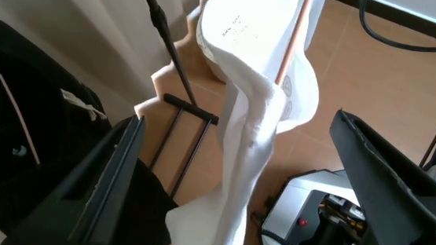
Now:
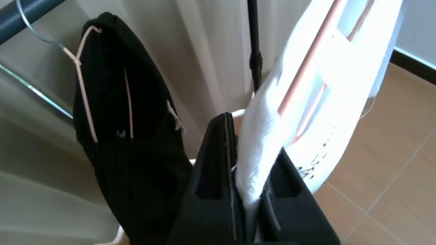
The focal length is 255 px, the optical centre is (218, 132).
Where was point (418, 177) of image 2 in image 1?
[333, 88]
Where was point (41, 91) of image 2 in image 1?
out of view
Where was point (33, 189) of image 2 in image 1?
out of view
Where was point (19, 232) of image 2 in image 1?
out of view
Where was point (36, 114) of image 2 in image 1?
out of view
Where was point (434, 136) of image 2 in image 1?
[340, 47]
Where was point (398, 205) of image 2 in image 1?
[322, 117]
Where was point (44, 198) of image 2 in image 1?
out of view
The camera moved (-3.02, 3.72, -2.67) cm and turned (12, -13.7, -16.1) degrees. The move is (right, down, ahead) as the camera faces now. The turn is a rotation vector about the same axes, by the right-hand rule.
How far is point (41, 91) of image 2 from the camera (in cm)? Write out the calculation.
Same point in image 1: out of view, so can't triangulate
Depth ≈ 55.6 cm
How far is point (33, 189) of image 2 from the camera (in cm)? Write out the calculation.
Same point in image 1: out of view, so can't triangulate
Depth ≈ 71.3 cm
